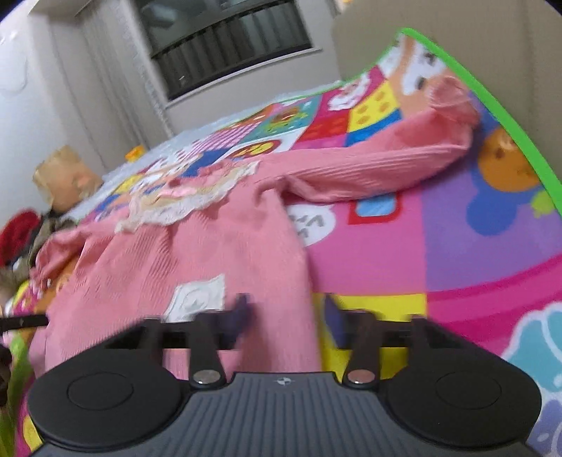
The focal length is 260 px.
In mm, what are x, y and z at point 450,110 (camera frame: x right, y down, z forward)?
(135, -104, 163)

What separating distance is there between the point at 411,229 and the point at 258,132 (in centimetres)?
51.6

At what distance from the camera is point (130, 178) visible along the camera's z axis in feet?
2.642

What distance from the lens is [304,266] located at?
0.547 feet

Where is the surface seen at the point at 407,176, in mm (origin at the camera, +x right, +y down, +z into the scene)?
(106, -54, 203)

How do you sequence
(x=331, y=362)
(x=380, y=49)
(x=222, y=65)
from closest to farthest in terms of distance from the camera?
(x=331, y=362), (x=380, y=49), (x=222, y=65)

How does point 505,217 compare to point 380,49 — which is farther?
point 380,49

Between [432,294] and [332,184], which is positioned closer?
[432,294]

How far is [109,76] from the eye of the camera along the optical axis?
5.455ft

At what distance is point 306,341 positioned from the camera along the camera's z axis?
0.406 ft

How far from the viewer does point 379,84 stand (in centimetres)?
38.3

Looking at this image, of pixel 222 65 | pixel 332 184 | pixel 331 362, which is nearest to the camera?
pixel 331 362

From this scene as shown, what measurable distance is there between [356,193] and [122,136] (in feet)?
8.417

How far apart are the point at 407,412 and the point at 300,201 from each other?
9.23 inches

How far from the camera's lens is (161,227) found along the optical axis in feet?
0.841

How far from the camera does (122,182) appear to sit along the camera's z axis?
874 mm

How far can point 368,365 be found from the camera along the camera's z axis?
6.1 cm

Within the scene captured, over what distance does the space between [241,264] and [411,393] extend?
167 mm

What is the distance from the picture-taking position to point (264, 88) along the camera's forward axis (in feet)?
6.147

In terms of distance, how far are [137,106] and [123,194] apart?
5.947 ft

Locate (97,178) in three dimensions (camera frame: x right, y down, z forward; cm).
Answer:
(-98.3, -32.2, 110.7)

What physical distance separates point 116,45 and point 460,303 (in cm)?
275.6

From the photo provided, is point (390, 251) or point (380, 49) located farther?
point (380, 49)
